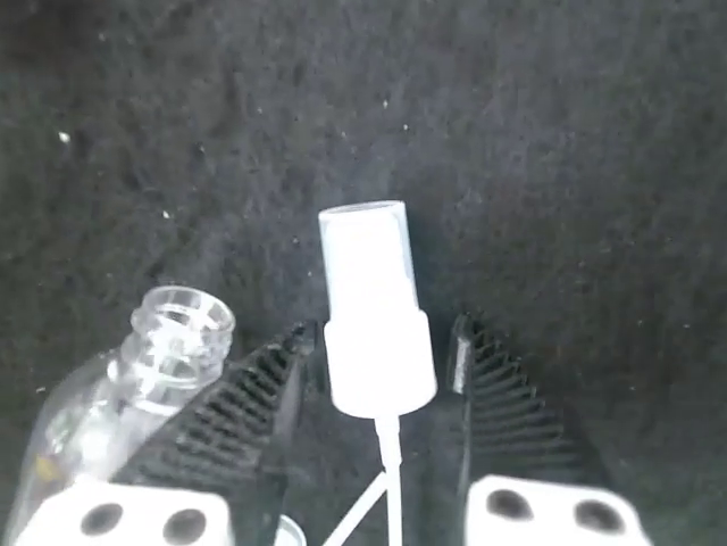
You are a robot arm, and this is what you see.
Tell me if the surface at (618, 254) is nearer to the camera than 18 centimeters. Yes
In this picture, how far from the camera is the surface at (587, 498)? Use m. Looks like 0.077 meters.
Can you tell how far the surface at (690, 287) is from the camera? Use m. The surface at (690, 287) sits about 0.110 meters away.
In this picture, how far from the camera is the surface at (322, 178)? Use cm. 10.5 centimeters or so.
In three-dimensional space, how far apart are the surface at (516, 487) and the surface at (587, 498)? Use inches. Roughly 0.4 inches in a straight line.
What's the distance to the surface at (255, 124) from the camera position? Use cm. Approximately 10.2 centimeters.
